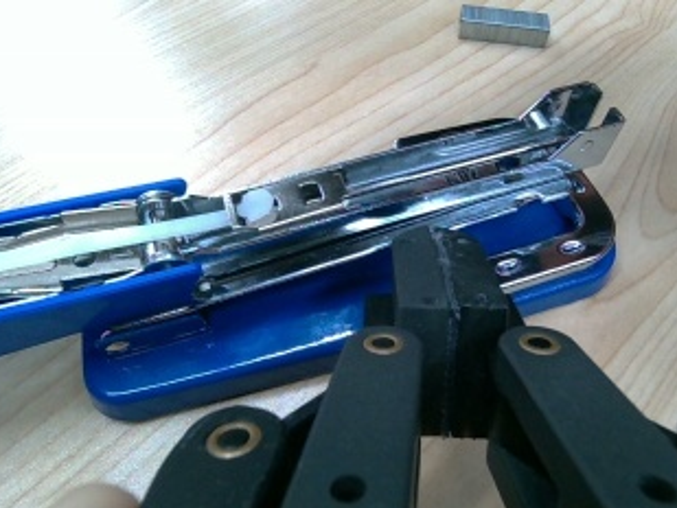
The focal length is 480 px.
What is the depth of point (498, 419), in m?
0.073
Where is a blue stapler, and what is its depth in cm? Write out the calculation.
Position in the image: (211, 290)
Edge pixels: (258, 187), (300, 378)
Apparent size = √((300 − 258)² + (378 − 187)²) = 196 px
Actual size ≈ 4.4 cm
Distance from the camera = focal length × actual size ÷ apparent size = 480 × 4.4 ÷ 196 = 10.8 cm
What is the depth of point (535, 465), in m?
0.066
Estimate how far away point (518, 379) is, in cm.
6.5
